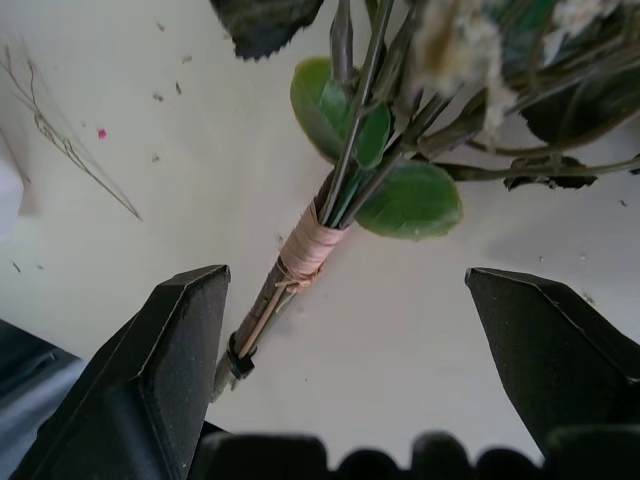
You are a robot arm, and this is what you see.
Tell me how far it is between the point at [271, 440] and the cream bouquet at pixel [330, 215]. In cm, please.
It's about 5.5 cm.
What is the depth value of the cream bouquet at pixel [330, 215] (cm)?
About 9.5 cm.
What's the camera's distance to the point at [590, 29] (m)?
About 0.068 m.
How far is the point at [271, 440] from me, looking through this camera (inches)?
Depth: 2.0 in.
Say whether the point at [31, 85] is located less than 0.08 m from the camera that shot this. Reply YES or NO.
NO
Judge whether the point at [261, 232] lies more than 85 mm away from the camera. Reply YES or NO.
YES
